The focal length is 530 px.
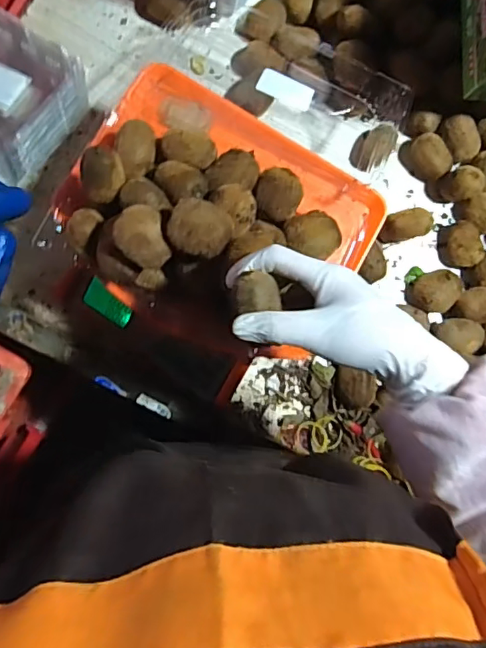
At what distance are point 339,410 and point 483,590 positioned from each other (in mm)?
423

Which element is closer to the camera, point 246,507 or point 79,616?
point 79,616

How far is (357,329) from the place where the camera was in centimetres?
35.7

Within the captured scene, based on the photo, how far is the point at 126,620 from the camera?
20.8 centimetres

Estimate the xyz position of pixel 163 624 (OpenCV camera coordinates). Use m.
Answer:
(-0.027, 0.105, 0.203)

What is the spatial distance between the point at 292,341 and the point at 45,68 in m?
0.46

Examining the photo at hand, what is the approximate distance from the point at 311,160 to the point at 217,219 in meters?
0.17

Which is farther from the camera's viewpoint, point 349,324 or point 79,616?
point 349,324

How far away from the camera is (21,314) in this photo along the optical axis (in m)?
0.61

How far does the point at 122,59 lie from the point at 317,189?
1.091 feet

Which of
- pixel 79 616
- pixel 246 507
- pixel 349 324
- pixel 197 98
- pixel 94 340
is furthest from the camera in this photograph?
pixel 94 340

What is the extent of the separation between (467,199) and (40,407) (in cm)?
77.0

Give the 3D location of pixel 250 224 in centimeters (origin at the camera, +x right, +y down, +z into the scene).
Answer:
(0.7, -8.9, 45.8)

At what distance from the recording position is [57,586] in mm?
220

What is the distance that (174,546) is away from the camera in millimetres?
233

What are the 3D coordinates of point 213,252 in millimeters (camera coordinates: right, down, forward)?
(-24, -59, 425)

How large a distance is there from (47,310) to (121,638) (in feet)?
1.64

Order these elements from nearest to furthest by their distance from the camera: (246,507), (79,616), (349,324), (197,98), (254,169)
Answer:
(79,616) → (246,507) → (349,324) → (254,169) → (197,98)

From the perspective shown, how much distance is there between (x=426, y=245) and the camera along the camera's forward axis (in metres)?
0.67

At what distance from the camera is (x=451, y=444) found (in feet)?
1.11

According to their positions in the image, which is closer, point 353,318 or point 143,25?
point 353,318

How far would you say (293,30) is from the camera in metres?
0.61

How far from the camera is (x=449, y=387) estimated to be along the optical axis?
348 mm
